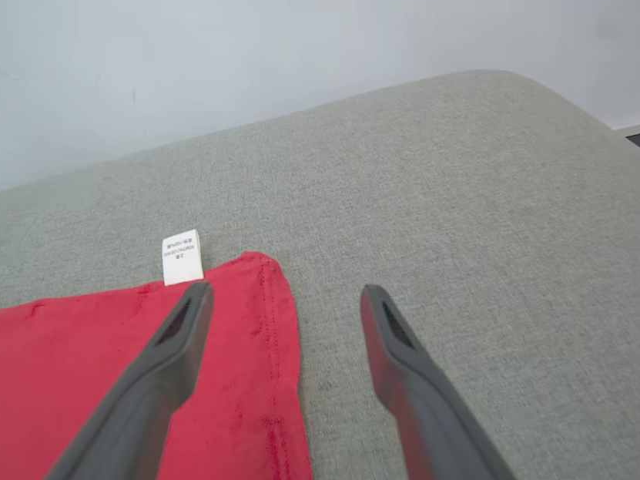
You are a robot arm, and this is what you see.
- Report the point-to-point distance between the garment and the label. Measure in inches.
- 4.3 inches
- How wide must the gripper open to fit around the label, in inches?
- 1.0 inches
- Depth of the garment from the viewer, in inches?
- 8.8 inches
